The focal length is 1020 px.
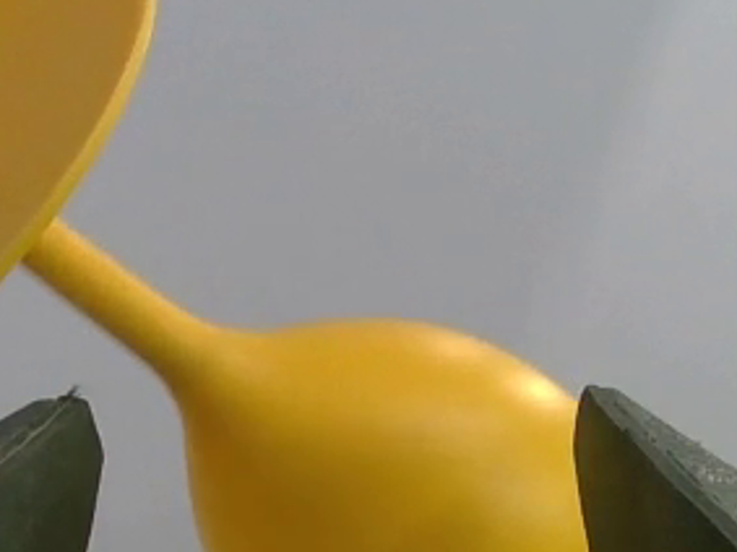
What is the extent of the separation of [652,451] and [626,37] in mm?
739

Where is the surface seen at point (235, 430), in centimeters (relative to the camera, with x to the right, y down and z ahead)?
(-2.1, 2.5, 16.4)

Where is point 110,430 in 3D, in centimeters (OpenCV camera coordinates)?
(-20.3, 12.2, 80.1)

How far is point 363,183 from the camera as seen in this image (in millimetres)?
804

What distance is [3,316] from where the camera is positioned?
2.679 ft

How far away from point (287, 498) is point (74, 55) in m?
0.08

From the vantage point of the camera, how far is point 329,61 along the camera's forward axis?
2.669 ft

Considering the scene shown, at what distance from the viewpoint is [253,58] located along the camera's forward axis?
818 mm

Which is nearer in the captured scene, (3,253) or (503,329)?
(3,253)

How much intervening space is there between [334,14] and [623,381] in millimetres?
367

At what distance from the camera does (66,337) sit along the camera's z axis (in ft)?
2.66

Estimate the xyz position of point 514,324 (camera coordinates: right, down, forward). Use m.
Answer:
(0.112, 0.037, 0.789)

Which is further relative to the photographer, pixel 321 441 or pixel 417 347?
pixel 417 347

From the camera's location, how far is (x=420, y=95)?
807 mm

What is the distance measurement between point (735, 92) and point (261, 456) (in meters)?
0.72

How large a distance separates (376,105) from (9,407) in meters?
0.38

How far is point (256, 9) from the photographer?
2.694 feet

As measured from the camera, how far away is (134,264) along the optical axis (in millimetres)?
813

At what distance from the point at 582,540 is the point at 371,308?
0.62 meters

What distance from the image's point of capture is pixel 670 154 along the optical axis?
0.79m

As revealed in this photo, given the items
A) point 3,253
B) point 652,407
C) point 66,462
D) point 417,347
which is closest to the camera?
point 3,253

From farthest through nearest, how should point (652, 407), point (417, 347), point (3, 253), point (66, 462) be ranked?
point (652, 407), point (417, 347), point (66, 462), point (3, 253)

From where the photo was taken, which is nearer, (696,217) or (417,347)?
(417,347)
